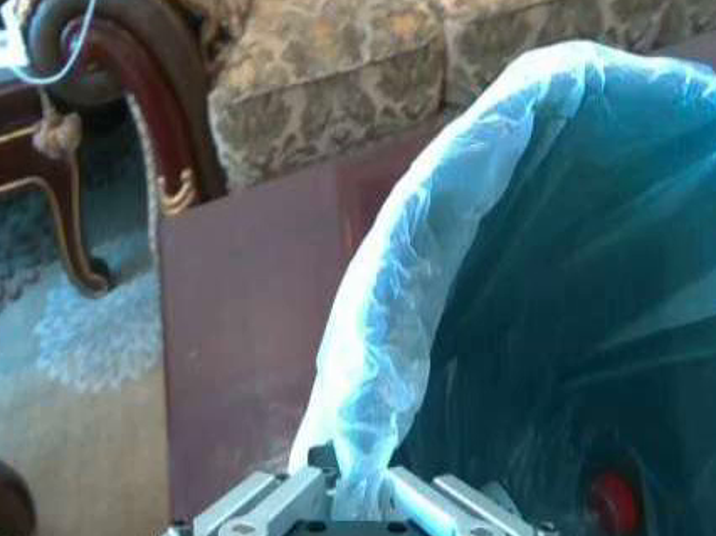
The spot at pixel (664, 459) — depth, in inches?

12.4 in

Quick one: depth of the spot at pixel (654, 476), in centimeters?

31.9 cm

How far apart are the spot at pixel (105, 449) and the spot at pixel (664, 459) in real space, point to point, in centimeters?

116.1 cm

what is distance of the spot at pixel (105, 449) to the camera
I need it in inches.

46.6 in

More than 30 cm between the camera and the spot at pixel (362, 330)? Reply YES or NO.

NO

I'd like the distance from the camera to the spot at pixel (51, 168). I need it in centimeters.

121.8 cm

